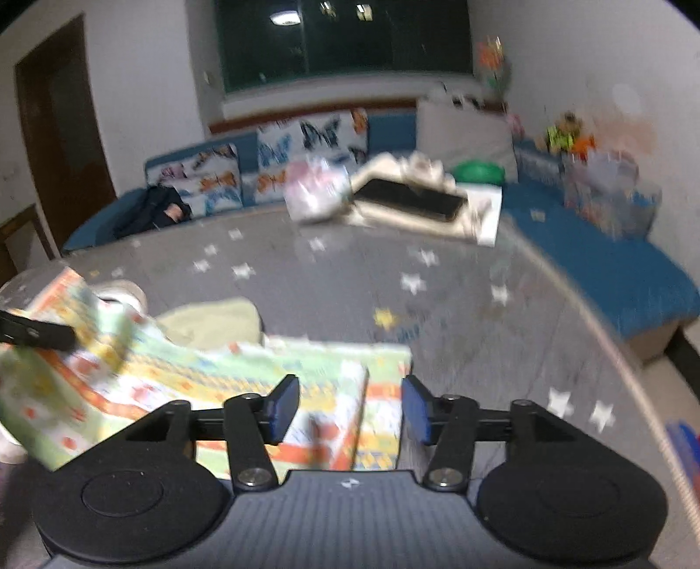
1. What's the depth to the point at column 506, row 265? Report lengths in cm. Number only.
32.7
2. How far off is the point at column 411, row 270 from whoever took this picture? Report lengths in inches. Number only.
13.2
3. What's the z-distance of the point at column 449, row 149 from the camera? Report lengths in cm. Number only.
155.5
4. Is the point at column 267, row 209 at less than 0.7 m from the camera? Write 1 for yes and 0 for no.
1
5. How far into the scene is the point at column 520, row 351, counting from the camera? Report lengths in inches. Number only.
8.9
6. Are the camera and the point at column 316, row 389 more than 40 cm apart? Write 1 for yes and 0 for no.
0
